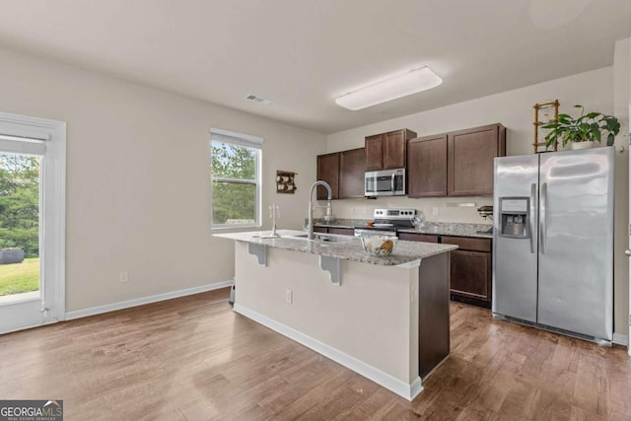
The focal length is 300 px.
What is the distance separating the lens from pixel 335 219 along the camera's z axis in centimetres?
582

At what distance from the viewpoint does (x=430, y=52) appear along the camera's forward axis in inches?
110

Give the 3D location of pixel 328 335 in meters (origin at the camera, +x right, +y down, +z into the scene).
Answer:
(0.10, 0.97, 2.37)

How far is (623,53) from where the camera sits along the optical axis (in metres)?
2.66

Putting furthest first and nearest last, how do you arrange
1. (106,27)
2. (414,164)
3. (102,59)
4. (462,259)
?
(414,164) > (462,259) > (102,59) > (106,27)

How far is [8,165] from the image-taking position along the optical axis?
284cm

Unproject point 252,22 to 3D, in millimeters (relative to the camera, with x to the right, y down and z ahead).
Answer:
(-485, -1458, 2359)

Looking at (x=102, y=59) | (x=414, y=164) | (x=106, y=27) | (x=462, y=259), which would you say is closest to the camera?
(x=106, y=27)

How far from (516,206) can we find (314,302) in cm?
222

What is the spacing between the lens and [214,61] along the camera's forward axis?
2990 millimetres

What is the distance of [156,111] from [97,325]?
2456 mm

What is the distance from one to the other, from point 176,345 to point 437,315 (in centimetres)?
211

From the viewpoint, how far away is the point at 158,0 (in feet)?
6.95

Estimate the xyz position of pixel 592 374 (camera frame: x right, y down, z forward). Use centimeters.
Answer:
(194, 115, 213)

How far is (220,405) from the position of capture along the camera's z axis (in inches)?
70.4

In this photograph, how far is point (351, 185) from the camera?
5254 millimetres

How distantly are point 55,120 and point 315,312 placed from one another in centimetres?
316

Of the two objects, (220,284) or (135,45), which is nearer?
(135,45)

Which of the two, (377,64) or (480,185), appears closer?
(377,64)

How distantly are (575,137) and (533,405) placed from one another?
2394 mm

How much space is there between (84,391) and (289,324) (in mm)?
1461

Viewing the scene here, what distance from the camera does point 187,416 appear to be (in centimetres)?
170

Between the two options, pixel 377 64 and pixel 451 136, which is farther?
pixel 451 136
